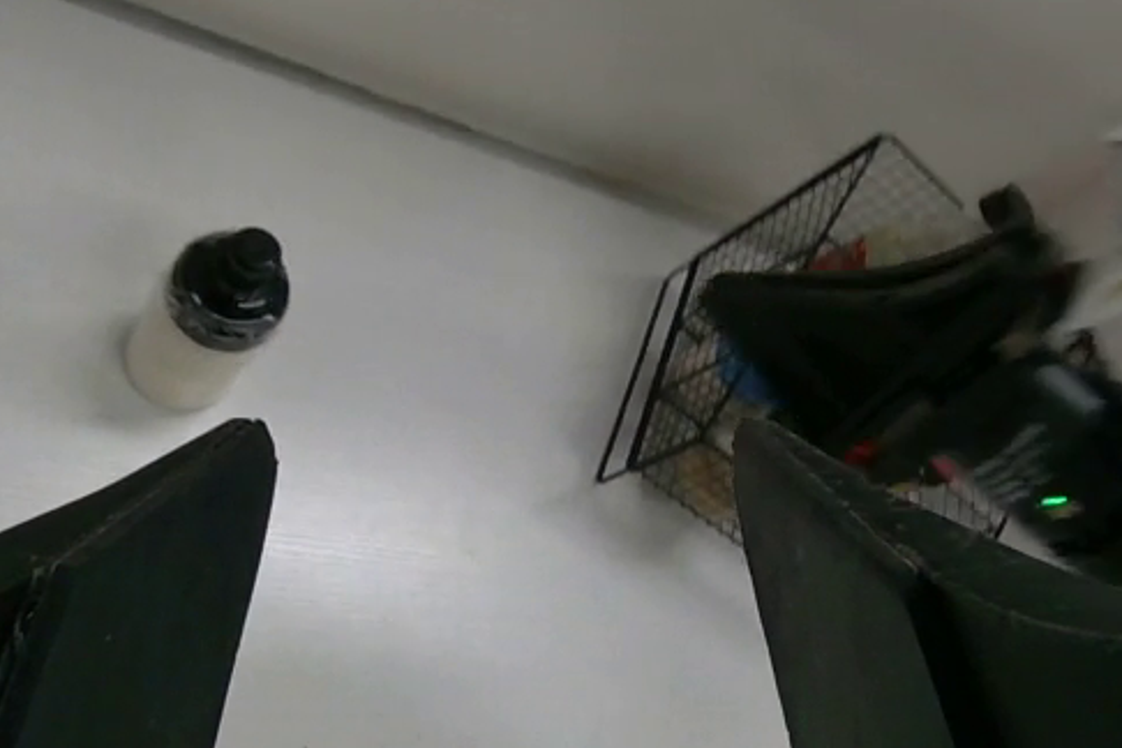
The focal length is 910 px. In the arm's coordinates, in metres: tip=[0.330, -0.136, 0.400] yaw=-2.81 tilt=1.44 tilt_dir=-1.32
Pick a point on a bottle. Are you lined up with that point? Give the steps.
Bottle: at (220, 303)
Going straight down, the gripper lands at: (73, 712)
Offset right in the image ≈ 0.006 m
Offset up in the image ≈ 0.172 m
Image right, in the arm's axes = (cos(yaw), sin(yaw)) = (cos(-2.81), sin(-2.81)) = (-0.946, -0.326)
Image up, in the arm's axes = (-sin(yaw), cos(yaw)) = (0.326, -0.946)
Move = offset right × image right + offset up × image up = 0.006 × (-0.946, -0.326) + 0.172 × (0.326, -0.946) = (0.050, -0.165) m
Goal = tip + move = (0.330, -0.136) + (0.050, -0.165) = (0.380, -0.301) m
Length of the move = √(0.050² + (-0.165)²) = 0.172 m
Lined up (within 0.02 m)? 0.172 ≥ 0.02, so no
